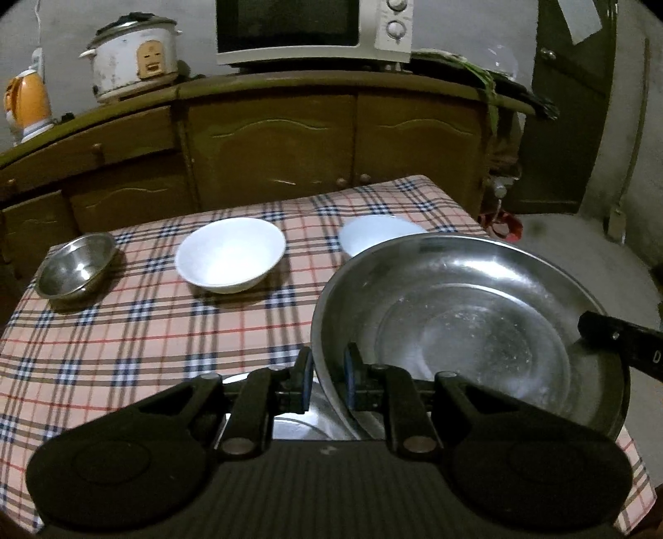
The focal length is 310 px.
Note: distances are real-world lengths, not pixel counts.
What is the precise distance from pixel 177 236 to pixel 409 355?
461mm

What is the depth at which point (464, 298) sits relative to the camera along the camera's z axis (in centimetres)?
21.4

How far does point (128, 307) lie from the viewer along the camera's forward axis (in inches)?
14.43

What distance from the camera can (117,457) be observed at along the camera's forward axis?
4.6 centimetres

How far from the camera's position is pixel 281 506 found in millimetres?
43

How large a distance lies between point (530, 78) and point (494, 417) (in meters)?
1.559

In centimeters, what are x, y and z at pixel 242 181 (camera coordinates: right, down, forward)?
(-20.1, -23.1, 65.7)

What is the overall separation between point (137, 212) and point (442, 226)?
0.697 metres

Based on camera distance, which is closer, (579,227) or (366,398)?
(366,398)

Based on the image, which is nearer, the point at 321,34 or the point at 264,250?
the point at 264,250

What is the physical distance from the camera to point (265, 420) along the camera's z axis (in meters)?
0.071

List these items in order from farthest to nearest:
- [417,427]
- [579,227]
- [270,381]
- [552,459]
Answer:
1. [579,227]
2. [270,381]
3. [417,427]
4. [552,459]

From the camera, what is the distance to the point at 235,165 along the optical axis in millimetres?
630

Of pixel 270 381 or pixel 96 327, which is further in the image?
pixel 96 327

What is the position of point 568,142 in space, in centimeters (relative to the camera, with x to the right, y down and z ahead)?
(135.2, -80.4, 123.5)

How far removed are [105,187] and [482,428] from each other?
83.1cm

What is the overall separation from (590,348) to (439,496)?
19.3 cm

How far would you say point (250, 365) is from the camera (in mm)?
317

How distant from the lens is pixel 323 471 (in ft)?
0.174

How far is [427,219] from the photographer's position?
542 millimetres

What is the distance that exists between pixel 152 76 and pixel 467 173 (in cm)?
87.8

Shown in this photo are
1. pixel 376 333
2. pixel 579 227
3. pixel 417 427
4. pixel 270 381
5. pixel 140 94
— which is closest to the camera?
pixel 417 427

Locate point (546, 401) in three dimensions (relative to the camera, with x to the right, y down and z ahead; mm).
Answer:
(134, 73, 148)
